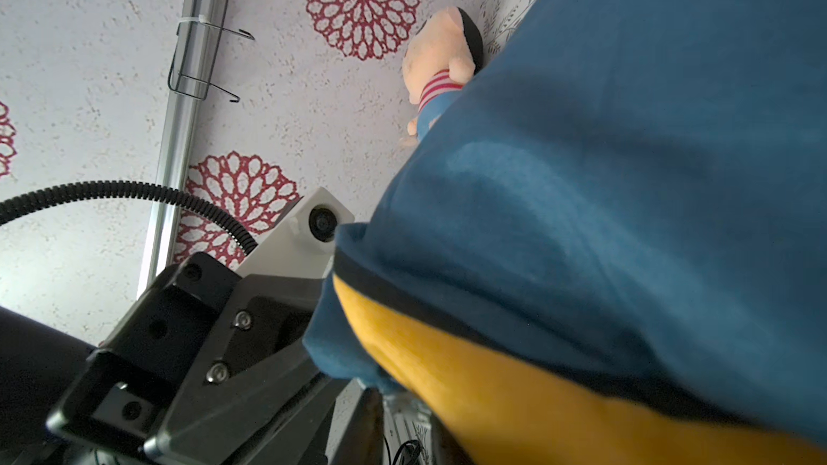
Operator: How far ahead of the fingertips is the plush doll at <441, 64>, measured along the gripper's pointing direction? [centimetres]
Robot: 37.5 centimetres
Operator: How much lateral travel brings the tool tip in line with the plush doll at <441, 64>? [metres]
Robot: right by 0.036 metres
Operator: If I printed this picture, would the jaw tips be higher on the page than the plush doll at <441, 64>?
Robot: no
